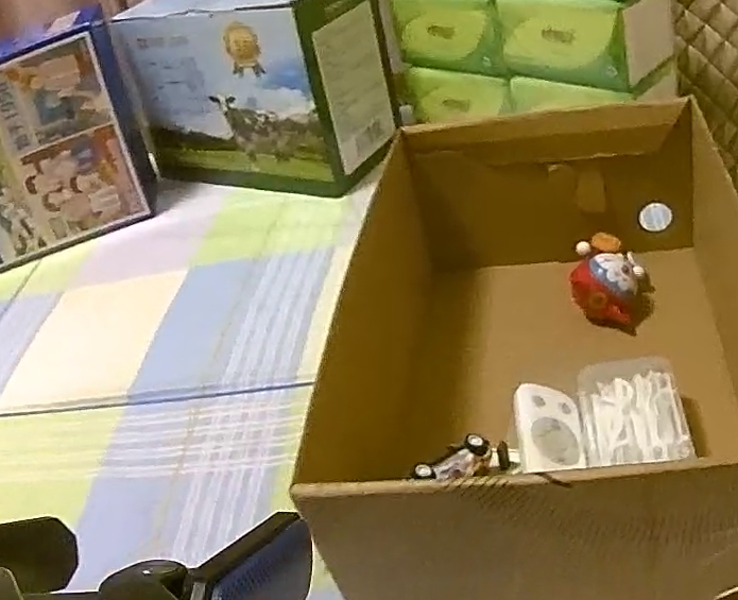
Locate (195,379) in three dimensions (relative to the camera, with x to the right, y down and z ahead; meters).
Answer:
(-0.135, 0.059, 0.602)

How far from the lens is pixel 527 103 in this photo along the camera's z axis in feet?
2.336

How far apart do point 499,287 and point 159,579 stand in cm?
51.9

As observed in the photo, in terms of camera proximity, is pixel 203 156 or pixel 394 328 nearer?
pixel 394 328

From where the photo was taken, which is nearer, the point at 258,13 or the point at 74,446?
the point at 74,446

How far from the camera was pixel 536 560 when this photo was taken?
30.7 centimetres

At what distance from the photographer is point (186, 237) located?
78.9cm

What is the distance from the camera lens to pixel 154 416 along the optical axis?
58.0 centimetres

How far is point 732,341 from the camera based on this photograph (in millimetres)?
444

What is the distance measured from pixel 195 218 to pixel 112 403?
26.7 centimetres

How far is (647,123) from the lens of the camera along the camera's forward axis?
1.701 feet

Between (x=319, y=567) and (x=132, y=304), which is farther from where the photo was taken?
(x=132, y=304)

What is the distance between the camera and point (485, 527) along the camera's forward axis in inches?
11.72

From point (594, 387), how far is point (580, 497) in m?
0.176

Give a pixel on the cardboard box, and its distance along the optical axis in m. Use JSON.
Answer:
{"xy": [545, 555], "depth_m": 0.304}

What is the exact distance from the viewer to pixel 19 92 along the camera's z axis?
28.69 inches

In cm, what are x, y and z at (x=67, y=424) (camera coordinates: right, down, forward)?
(-24.4, 9.4, 59.9)

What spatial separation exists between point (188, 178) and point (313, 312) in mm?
335
